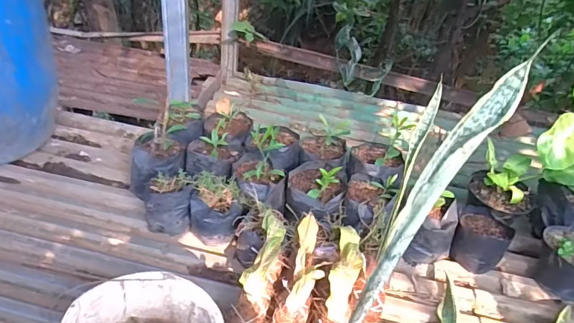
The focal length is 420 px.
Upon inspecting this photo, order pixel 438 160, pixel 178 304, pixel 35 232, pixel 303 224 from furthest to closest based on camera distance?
pixel 35 232, pixel 303 224, pixel 178 304, pixel 438 160

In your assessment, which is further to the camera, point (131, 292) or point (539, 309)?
point (539, 309)

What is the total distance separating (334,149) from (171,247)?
518 millimetres

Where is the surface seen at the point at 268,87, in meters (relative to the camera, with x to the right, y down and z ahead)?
(-0.078, -0.318, 1.793)

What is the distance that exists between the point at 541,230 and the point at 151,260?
1.01 m

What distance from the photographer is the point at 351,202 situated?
1.07m

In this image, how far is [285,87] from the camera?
5.918 ft

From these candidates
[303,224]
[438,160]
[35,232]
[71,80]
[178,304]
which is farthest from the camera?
[71,80]

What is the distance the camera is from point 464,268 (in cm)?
106.0

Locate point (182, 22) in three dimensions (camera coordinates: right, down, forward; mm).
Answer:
(-314, -420, 1265)

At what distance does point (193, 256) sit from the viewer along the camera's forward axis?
102.3 cm

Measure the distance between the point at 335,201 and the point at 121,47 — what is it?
139.8 cm

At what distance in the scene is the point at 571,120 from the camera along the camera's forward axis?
101.6 cm

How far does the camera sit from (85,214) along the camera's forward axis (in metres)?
1.10

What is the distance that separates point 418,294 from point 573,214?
19.20 inches

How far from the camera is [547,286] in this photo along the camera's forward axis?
1006 millimetres

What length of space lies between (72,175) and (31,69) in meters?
0.32

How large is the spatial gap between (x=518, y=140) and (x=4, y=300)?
5.600 feet

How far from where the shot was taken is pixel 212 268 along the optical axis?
3.293 ft

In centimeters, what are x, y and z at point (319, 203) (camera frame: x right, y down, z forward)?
(8.1, 10.5, 104.7)

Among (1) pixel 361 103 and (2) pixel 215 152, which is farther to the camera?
(1) pixel 361 103

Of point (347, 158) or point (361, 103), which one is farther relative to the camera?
point (361, 103)

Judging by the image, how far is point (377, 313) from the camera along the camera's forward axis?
88.9 cm
